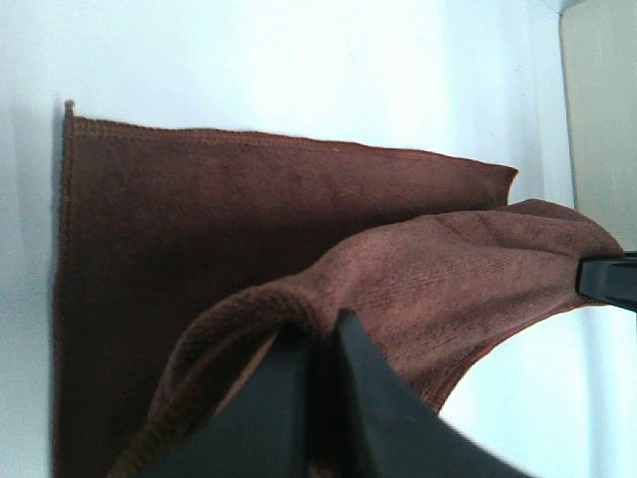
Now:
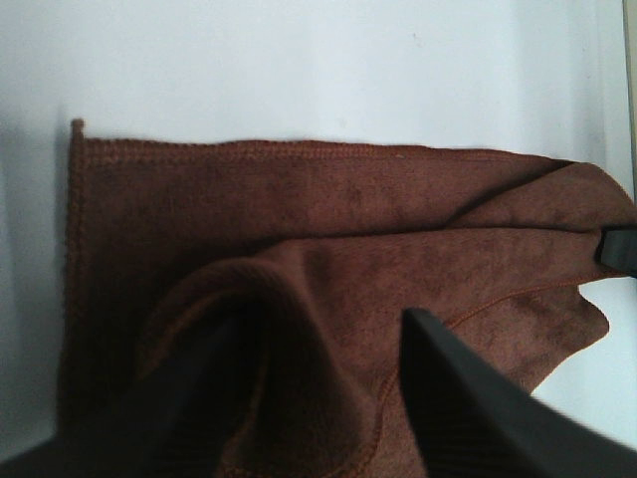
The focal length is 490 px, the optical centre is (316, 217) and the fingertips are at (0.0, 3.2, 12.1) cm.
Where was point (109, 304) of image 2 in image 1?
[92, 240]
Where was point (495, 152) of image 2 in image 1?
[426, 153]
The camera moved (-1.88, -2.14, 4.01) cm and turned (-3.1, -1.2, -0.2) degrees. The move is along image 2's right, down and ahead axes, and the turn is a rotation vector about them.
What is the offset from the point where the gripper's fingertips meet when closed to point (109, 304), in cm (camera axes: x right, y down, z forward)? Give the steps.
In image 1: (92, 240)
Lens distortion: small
Corrected for the turn = (92, 240) rotated by (3.1, 1.2, 0.2) degrees = (104, 213)
Disparity in y = 213 − 304 = -91 px
Pixels from centre = 213 − 217 = -4 px
Depth = (focal length × move down − pixels from centre × move ahead) / disparity = (490 × (-2.14) − (-4) × 4.01) / (-91) = (-1048.6 − (-16.04)) / (-91) = -1032.56 / (-91) = 11.3 cm
Right of the camera = (x − centre x) × depth / focal length = (109 − 316) × 11.3 / 490 = -4.8 cm
Down from the camera = (y − centre y) × depth / focal length = (304 − 217) × 11.3 / 490 = 2.0 cm
From the fingertips = (right, down, depth) − fingertips = (-4.8, 2.0, 11.3) − (0.0, 3.2, 12.1) = (-4.8, -1.2, -0.8) cm
Between the fingers? maybe
